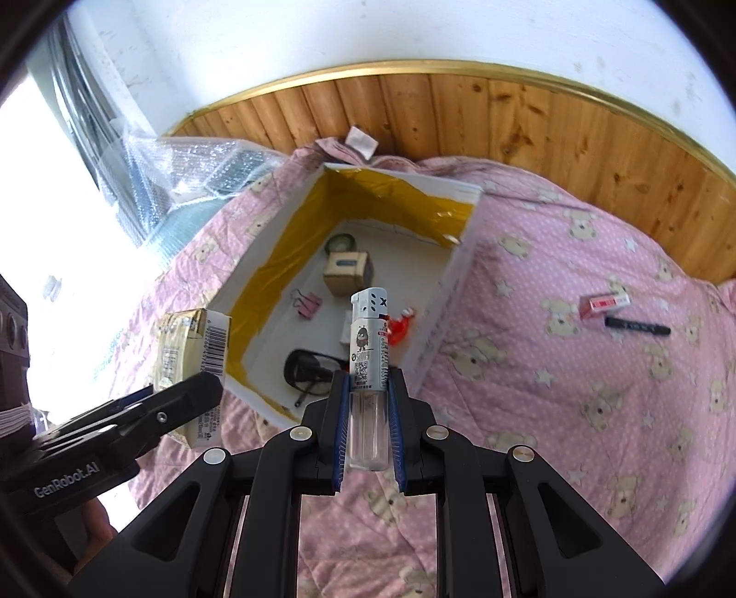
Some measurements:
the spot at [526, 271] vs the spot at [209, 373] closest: The spot at [209, 373]
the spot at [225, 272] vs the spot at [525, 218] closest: The spot at [525, 218]
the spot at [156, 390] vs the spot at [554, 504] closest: The spot at [554, 504]
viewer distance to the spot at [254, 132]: 0.626 m
